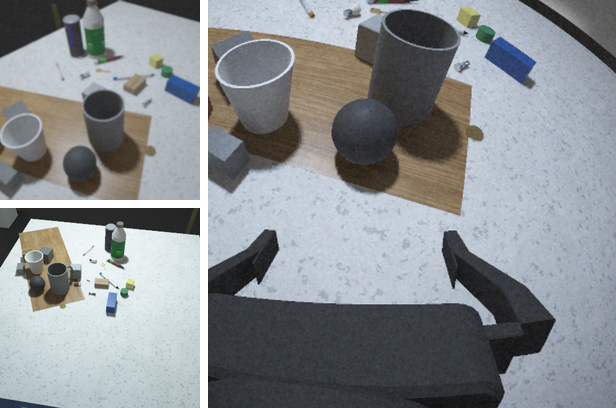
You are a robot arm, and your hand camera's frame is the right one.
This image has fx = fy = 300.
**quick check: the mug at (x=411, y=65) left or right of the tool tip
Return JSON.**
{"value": "right"}

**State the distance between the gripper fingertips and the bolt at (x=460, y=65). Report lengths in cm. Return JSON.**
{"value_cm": 37.2}

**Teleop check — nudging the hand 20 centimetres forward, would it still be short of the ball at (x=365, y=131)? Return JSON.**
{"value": false}

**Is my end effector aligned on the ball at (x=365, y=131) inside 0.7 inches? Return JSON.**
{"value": false}

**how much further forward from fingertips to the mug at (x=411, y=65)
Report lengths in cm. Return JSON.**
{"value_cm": 16.8}

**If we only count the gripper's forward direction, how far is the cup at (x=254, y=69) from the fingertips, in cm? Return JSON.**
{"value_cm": 19.7}

